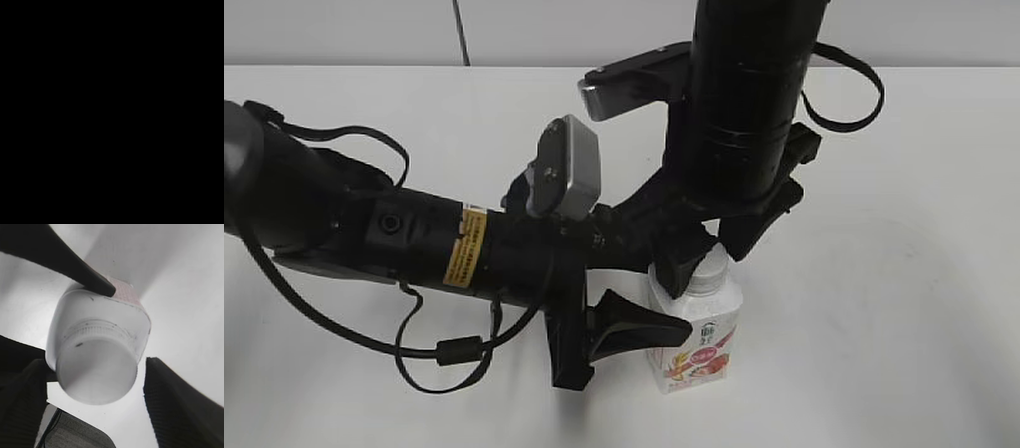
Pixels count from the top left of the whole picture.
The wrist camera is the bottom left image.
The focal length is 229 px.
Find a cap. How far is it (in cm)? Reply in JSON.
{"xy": [96, 369], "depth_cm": 10.5}
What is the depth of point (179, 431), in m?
0.078
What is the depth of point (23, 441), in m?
0.087
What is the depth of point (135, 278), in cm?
21.2
